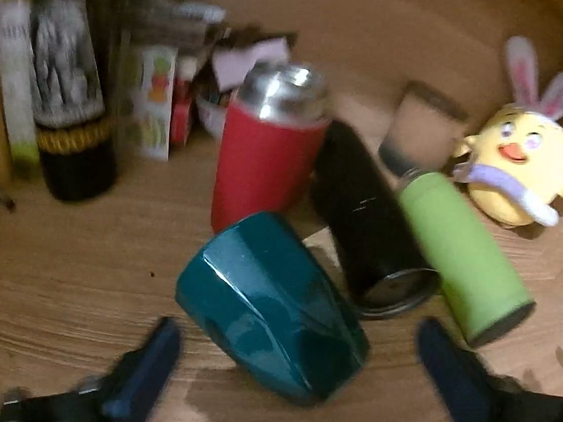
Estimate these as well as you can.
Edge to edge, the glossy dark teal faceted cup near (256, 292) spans 6.1 cm.
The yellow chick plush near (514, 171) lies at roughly 32.7 cm from the camera.
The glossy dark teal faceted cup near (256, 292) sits 13.1 cm from the camera.
